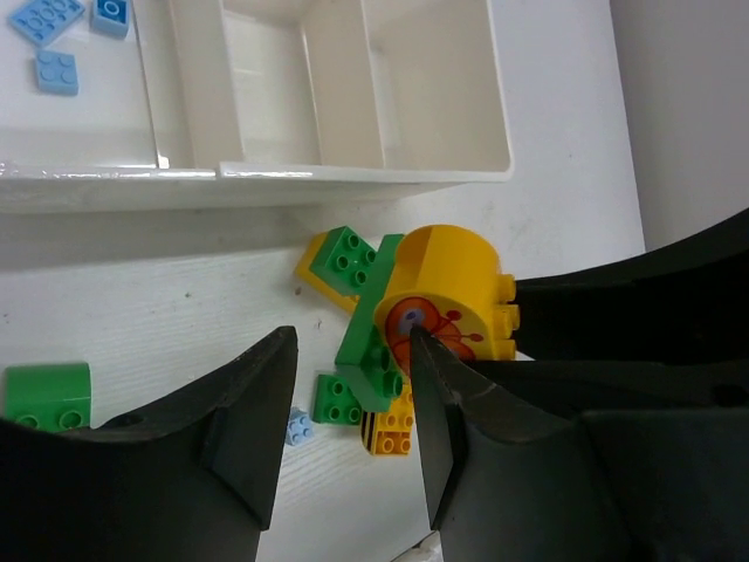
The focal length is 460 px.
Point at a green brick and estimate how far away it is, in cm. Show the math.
Pixel: (344, 260)
Edges: (331, 285), (359, 237)
Apparent size = sqrt((359 - 331)^2 + (285 - 237)^2) = 56 px
True size: about 3.5 cm
Depth = focal length * true size / apparent size = 460 * 3.5 / 56 = 28.8 cm
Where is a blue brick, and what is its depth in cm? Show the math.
Pixel: (55, 70)
Edges: (56, 52), (56, 93)
Apparent size = 93 - 52 = 41 px
True size: about 1.9 cm
Depth = focal length * true size / apparent size = 460 * 1.9 / 41 = 21.3 cm
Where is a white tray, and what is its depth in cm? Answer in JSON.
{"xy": [229, 102], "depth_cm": 21.2}
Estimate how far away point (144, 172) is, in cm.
16.3
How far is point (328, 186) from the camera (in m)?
0.234
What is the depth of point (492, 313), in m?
0.146
